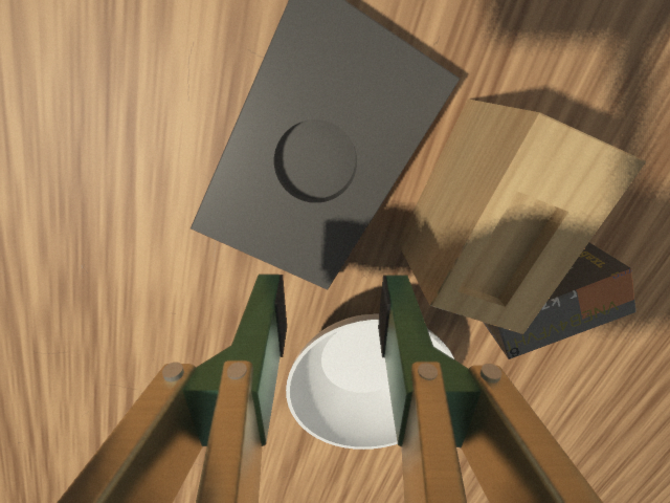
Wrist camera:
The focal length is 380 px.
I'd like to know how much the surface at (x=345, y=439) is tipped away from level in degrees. 73 deg.
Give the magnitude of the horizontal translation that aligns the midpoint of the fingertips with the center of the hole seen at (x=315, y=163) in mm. 39 millimeters.
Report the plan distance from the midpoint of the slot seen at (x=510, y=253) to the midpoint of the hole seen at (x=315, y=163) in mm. 70 millimeters.
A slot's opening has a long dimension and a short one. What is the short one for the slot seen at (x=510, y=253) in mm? 21 millimeters.
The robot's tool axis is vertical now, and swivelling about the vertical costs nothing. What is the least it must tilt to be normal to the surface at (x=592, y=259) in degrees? 90 deg.
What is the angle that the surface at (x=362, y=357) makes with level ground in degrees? 0 deg.
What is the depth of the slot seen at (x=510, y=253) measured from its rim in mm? 6 millimeters.
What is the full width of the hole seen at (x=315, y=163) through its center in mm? 33 millimeters.
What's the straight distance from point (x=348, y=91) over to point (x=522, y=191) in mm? 72 millimeters.
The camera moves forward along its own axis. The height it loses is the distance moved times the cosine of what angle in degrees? 26 deg.
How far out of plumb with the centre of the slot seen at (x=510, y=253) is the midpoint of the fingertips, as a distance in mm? 63 millimeters.
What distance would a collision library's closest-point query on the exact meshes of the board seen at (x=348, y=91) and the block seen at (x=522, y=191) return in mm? 13 millimeters.
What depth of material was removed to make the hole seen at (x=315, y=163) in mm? 6 millimeters.
